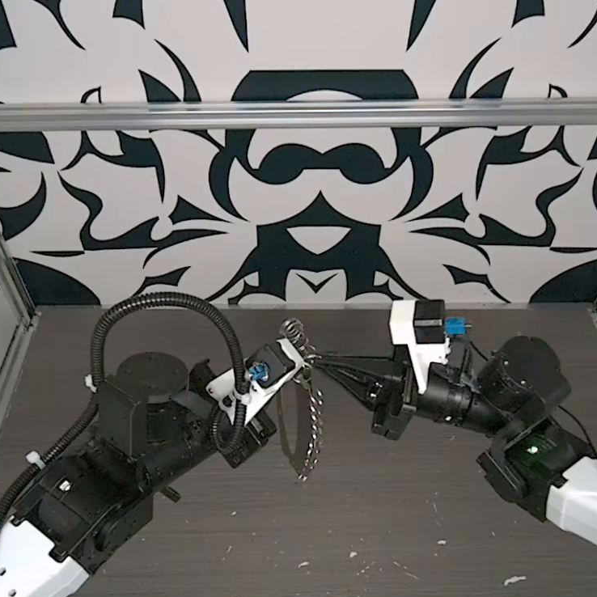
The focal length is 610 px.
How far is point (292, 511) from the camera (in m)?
0.959
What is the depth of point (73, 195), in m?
1.070
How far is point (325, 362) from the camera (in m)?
0.611
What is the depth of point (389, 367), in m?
0.587
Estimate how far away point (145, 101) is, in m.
0.950
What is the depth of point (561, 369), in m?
0.540
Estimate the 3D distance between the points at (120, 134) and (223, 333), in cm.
65.5
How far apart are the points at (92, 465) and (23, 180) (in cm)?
72.5
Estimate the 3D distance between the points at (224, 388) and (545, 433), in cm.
31.3
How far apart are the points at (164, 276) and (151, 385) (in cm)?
77.9
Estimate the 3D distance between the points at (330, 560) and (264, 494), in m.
0.146
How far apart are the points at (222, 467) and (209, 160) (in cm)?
61.5
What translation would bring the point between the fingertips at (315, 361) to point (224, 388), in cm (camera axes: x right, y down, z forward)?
-8.8, 2.7, -4.2
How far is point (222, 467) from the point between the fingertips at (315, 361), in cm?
14.2
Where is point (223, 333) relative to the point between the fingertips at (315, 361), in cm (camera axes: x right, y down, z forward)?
-7.8, -2.0, -13.7
